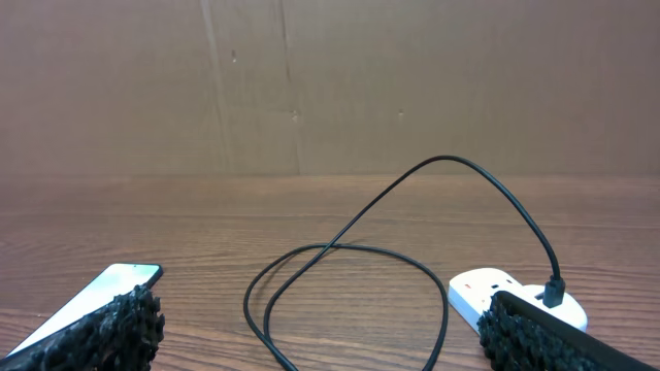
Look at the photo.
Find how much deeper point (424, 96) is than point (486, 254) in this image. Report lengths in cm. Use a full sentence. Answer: The depth gap between point (486, 254) and the farther point (424, 96) is 16.4 cm.
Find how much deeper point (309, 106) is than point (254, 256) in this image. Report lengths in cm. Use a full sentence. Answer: The depth gap between point (254, 256) and the farther point (309, 106) is 17.3 cm.
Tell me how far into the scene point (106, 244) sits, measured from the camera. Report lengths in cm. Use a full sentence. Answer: Seen from the camera, point (106, 244) lies at a depth of 48.3 cm.
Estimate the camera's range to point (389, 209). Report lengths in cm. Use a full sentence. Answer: The z-distance from the camera to point (389, 209) is 50.9 cm.
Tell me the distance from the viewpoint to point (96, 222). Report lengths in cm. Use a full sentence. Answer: The z-distance from the camera to point (96, 222) is 54.8 cm.
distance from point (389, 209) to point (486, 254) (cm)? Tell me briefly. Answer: Straight-line distance, point (389, 209) to point (486, 254): 15.3 cm.
